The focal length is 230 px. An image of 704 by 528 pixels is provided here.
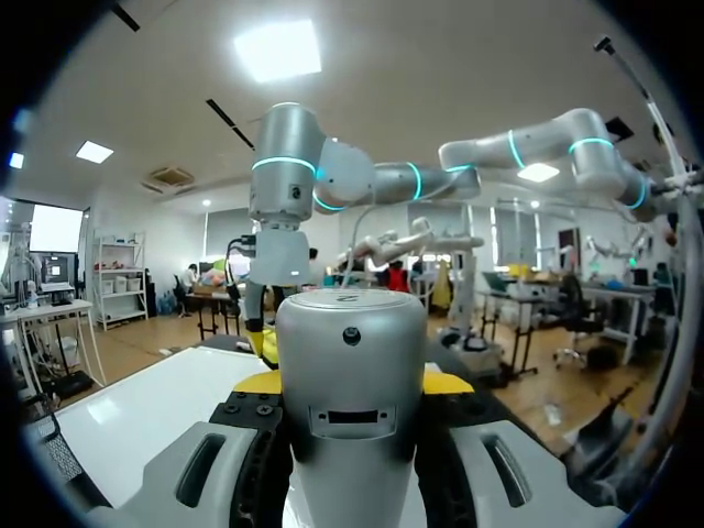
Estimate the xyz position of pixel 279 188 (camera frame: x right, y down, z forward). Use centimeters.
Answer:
(-10.3, -11.1, 28.3)

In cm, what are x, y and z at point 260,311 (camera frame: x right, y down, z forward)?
(-15.1, 6.2, 33.6)

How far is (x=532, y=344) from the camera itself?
7.353 ft

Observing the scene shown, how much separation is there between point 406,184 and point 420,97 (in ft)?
6.88

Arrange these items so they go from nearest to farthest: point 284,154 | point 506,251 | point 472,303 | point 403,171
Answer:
1. point 284,154
2. point 403,171
3. point 472,303
4. point 506,251

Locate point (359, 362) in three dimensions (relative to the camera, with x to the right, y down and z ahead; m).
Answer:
(0.000, 0.027, 0.066)

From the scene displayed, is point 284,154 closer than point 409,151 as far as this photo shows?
Yes

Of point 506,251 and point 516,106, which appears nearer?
point 516,106

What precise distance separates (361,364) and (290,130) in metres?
0.33

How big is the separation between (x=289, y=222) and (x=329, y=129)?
2713mm

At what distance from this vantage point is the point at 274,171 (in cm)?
27.8

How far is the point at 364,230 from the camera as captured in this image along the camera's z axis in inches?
197.31

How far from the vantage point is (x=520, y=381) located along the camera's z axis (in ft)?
4.85

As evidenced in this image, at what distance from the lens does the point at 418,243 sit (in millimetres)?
1390

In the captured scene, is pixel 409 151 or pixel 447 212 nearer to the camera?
pixel 409 151

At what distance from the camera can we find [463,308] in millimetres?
2002

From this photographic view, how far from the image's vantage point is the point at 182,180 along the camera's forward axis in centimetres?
311.0

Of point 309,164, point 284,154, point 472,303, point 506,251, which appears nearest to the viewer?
point 284,154

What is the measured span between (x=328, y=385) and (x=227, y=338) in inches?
26.45

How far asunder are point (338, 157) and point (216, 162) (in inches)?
143.20

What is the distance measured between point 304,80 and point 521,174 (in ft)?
12.15

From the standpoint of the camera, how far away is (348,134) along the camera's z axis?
2586mm

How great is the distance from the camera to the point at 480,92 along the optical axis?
1.52 metres
